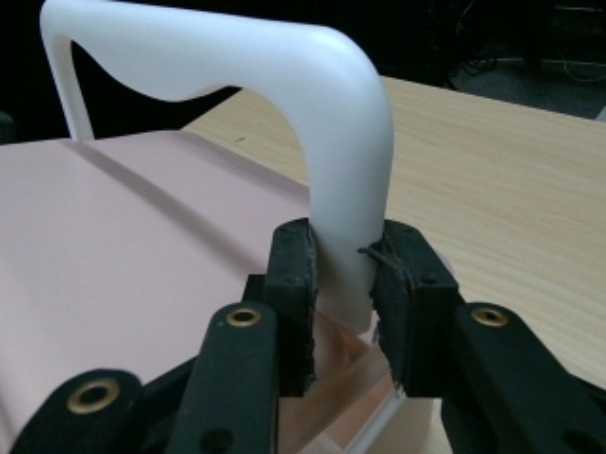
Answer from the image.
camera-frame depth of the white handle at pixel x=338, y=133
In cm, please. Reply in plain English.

Looking through the camera, the white handle at pixel x=338, y=133 is about 8.1 cm away.

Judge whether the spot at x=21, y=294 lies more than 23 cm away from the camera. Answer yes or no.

no

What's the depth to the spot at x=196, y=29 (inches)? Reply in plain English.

Looking through the camera, the spot at x=196, y=29 is about 3.7 in away.

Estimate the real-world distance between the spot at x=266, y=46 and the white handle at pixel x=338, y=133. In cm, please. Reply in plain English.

The spot at x=266, y=46 and the white handle at pixel x=338, y=133 sit about 2.3 cm from each other.

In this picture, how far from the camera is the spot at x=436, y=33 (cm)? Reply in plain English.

The spot at x=436, y=33 lies at roughly 172.7 cm from the camera.

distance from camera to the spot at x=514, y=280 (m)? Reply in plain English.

From where the picture was taken, the spot at x=514, y=280 is about 0.324 m away.

